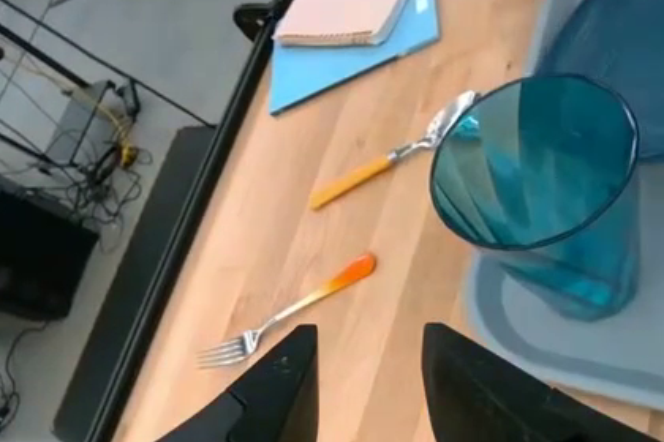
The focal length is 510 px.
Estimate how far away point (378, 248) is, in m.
0.46
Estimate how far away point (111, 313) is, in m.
2.24
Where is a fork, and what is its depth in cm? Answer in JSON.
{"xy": [233, 352], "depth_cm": 51.6}
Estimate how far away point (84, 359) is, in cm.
222.9
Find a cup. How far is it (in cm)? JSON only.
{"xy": [535, 180], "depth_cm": 29.4}
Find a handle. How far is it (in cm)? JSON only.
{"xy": [377, 166], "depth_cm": 49.0}
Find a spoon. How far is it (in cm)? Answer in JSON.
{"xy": [328, 191], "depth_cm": 51.8}
